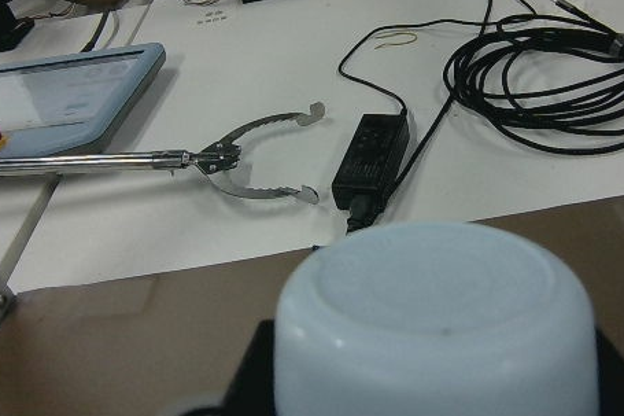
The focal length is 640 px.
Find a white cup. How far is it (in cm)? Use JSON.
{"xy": [427, 334], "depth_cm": 11.4}
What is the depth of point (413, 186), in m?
0.579
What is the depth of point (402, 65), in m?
0.753
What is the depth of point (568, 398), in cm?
11.5
